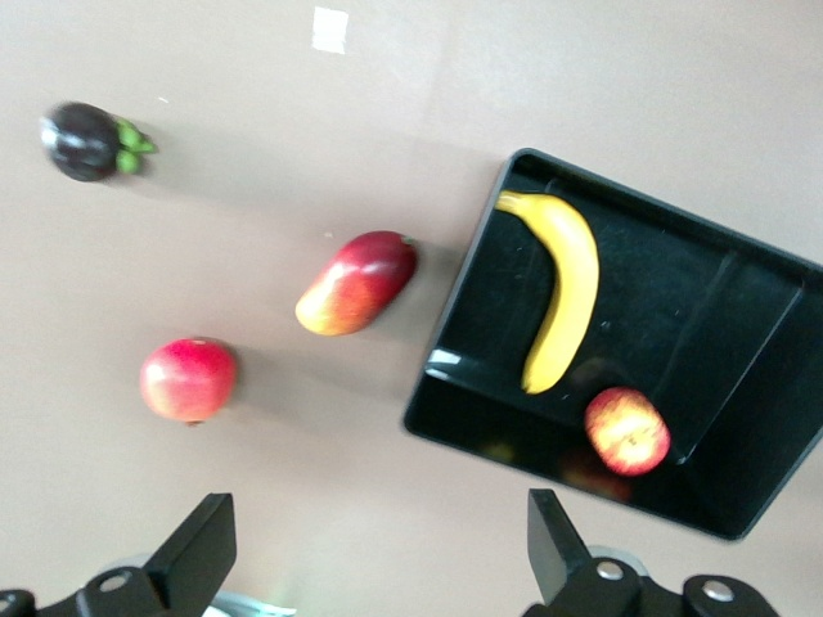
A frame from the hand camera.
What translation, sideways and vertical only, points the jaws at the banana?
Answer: Shift it 12.7 cm right and 11.3 cm up.
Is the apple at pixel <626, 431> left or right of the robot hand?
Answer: Easy: right.
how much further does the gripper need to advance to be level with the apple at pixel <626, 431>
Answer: I'd say 27.7 cm.
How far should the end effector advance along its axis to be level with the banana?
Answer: The banana: 25.2 cm.
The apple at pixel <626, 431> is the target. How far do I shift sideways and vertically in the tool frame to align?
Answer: Shift 20.0 cm right and 6.8 cm down.
